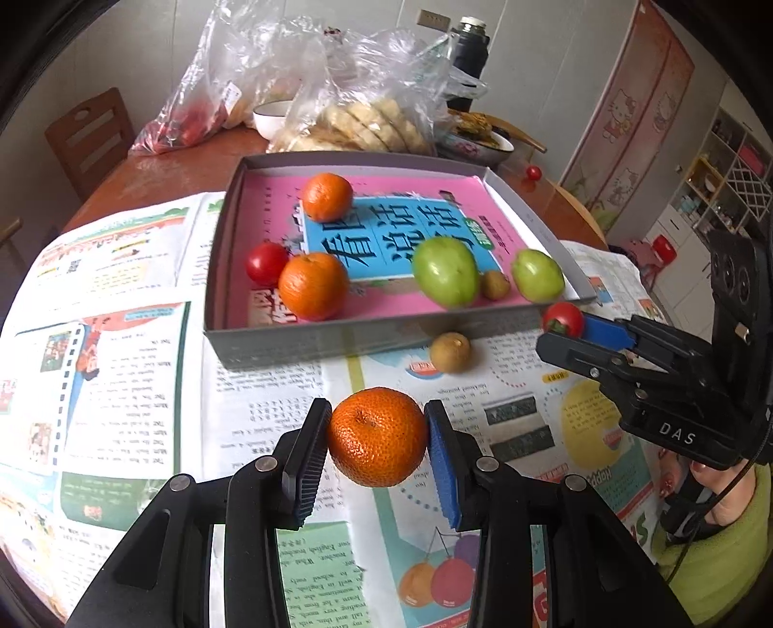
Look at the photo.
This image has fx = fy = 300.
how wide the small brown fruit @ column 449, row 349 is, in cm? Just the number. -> 2.6
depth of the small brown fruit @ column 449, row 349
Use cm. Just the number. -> 17.3
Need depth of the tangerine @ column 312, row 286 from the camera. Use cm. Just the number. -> 15.9
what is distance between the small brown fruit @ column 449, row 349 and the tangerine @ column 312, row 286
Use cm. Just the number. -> 8.7
